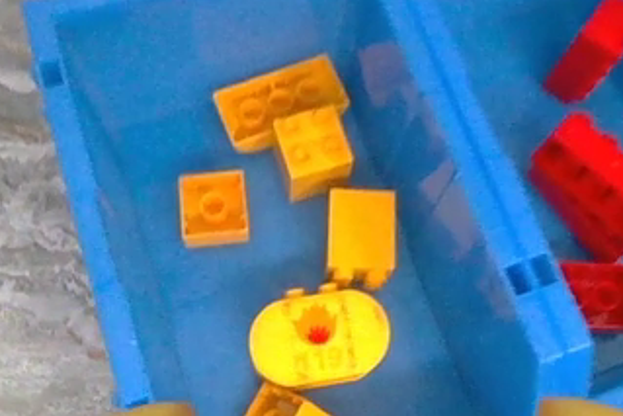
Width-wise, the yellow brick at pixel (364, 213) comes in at 32 millimetres.
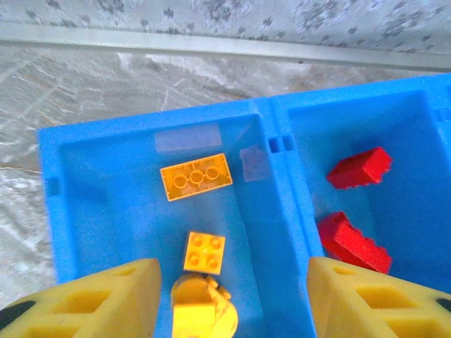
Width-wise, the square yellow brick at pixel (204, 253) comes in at 33 millimetres.
